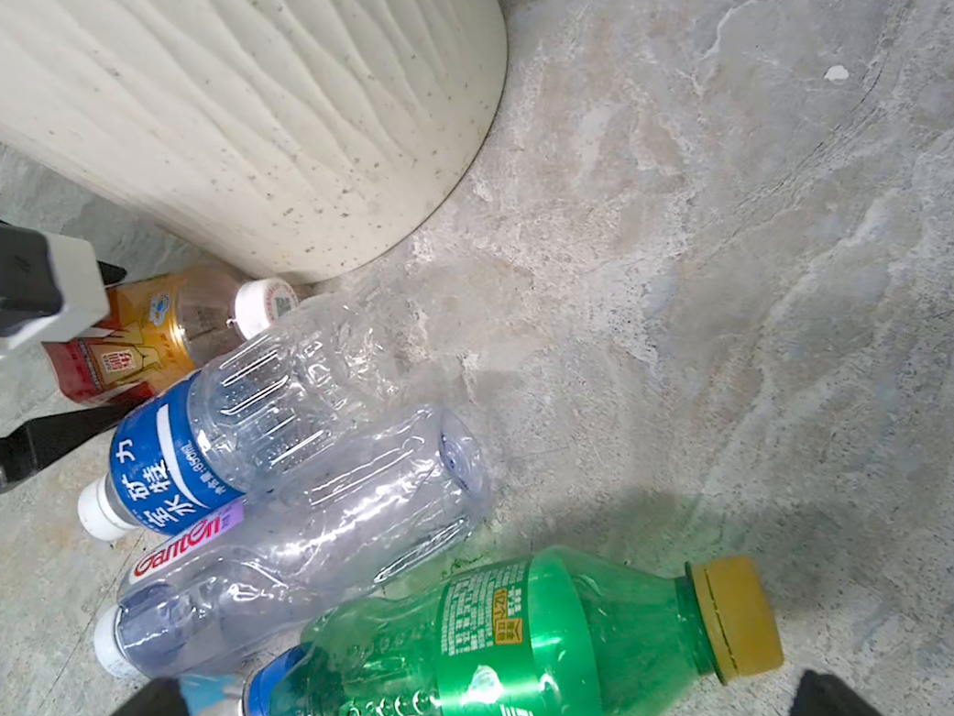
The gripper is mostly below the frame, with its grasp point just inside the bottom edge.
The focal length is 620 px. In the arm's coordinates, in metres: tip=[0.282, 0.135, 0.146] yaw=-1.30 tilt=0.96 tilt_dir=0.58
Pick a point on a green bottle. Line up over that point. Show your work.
Green bottle: pixel (507, 677)
Going straight down, the gripper lands at: (608, 687)
Offset right in the image ≈ -0.027 m
Offset up in the image ≈ 0.001 m
Image right, in the arm's axes = (cos(yaw), sin(yaw)) = (cos(-1.30), sin(-1.30)) = (0.267, -0.964)
Image up, in the arm's axes = (-sin(yaw), cos(yaw)) = (0.964, 0.267)
Move = offset right * image right + offset up * image up = -0.027 * (0.267, -0.964) + 0.001 * (0.964, 0.267) = (-0.006, 0.026) m
New position = tip + move = (0.282, 0.135) + (-0.006, 0.026) = (0.276, 0.161) m
Length of the move = sqrt((-0.006)^2 + 0.026^2) = 0.027 m
Lined up before moving (within 0.02 m)? 0.027 >= 0.02, so no
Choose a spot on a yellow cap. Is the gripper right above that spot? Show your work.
Yellow cap: pixel (728, 582)
Going straight down, the gripper lands at: (608, 687)
Offset right in the image ≈ 0.034 m
Offset up in the image ≈ 0.024 m
Image right, in the arm's axes = (cos(yaw), sin(yaw)) = (cos(-1.30), sin(-1.30)) = (0.267, -0.964)
Image up, in the arm's axes = (-sin(yaw), cos(yaw)) = (0.964, 0.267)
Move = offset right * image right + offset up * image up = 0.034 * (0.267, -0.964) + 0.024 * (0.964, 0.267) = (0.032, -0.026) m
New position = tip + move = (0.282, 0.135) + (0.032, -0.026) = (0.314, 0.109) m
Length of the move = sqrt(0.032^2 + (-0.026)^2) = 0.041 m
Lined up (within 0.02 m)? 0.041 >= 0.02, so no
